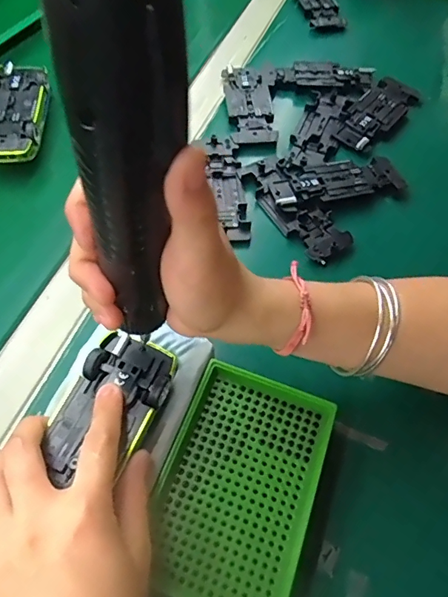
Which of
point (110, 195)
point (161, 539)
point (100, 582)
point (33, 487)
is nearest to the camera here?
point (110, 195)

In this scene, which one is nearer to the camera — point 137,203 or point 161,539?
point 137,203

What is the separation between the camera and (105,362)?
29.6 centimetres

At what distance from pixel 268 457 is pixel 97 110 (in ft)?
0.767

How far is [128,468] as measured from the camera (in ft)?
0.852

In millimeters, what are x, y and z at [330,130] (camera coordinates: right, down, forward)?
(110, -173, 482)

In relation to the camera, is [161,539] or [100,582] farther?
[161,539]

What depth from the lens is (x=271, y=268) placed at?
0.414 m

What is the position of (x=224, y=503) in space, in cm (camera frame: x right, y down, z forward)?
(0.0, 12.6, 28.6)

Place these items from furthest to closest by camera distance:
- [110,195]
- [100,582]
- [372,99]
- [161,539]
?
[372,99]
[161,539]
[100,582]
[110,195]

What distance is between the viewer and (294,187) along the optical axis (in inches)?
16.72

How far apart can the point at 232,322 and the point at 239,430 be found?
0.342ft

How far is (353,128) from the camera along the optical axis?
477mm

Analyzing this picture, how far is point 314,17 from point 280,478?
1.847 feet

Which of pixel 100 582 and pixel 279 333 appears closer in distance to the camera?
pixel 100 582

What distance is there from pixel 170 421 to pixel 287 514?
91 millimetres

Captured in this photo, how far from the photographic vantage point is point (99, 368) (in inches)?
11.51

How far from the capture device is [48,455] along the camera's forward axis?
0.260 metres

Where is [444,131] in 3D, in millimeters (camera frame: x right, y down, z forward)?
(238, -181, 505)

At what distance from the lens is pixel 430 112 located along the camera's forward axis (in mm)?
507

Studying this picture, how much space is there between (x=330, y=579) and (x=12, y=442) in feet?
0.647

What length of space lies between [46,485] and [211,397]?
0.124m

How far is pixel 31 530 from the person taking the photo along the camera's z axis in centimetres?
21.3
